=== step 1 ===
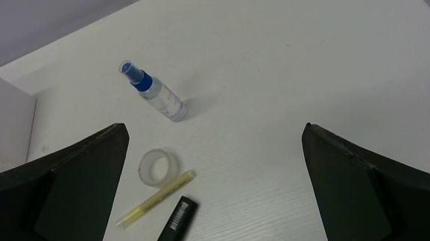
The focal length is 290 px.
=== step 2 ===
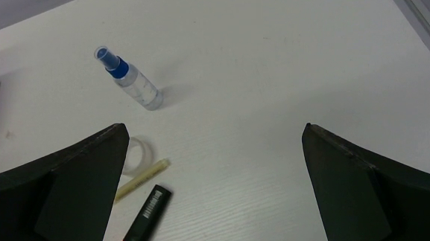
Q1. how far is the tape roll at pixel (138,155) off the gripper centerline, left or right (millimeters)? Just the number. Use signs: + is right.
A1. -101

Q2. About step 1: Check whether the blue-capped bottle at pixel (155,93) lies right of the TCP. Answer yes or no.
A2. no

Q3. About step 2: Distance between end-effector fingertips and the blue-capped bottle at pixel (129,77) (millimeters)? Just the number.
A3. 226

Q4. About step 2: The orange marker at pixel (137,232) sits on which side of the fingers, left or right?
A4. left

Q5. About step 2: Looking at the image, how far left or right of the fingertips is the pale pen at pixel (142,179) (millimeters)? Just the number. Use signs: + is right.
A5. -89

